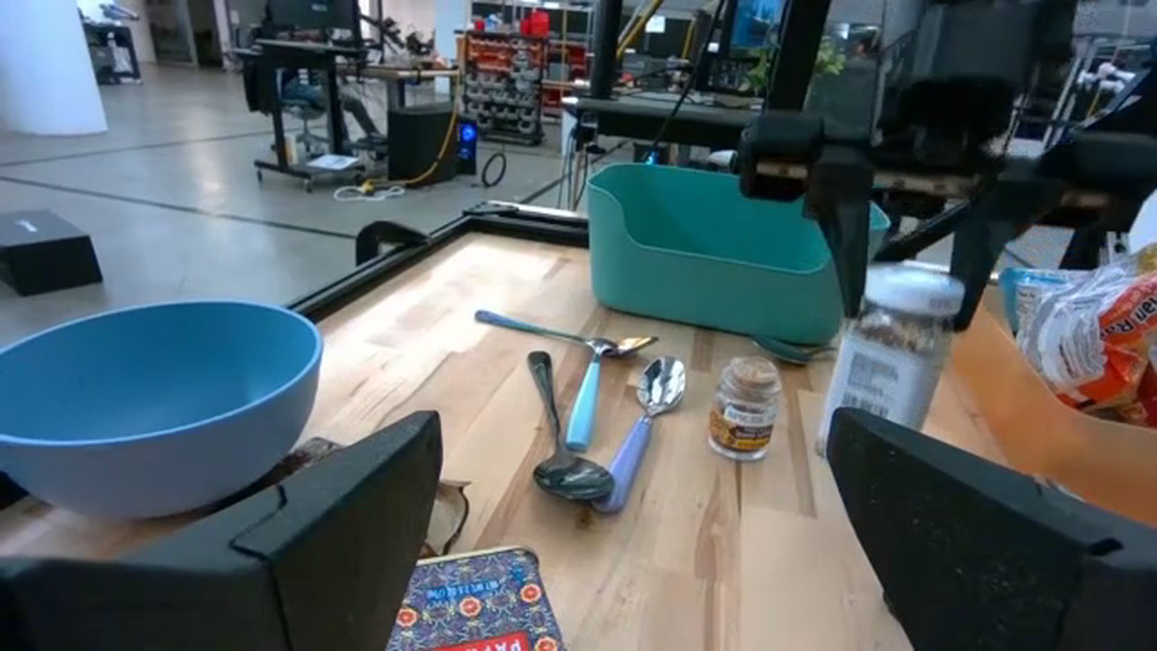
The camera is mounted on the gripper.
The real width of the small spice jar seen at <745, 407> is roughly 4 centimetres.
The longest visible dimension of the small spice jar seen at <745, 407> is 6 centimetres.
